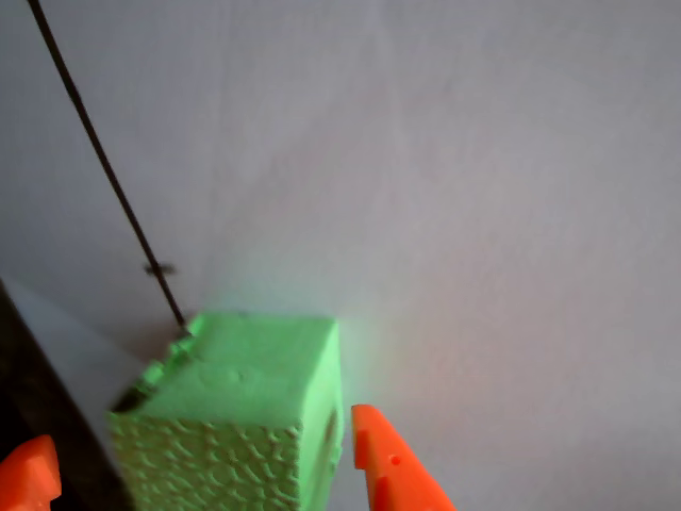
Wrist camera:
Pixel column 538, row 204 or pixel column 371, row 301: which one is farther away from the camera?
Pixel column 371, row 301

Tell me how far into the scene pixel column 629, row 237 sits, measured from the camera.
12.7 cm

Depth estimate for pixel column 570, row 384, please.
14.7 cm

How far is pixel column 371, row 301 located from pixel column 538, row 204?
6.9 cm

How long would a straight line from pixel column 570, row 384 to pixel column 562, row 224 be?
6.7 cm

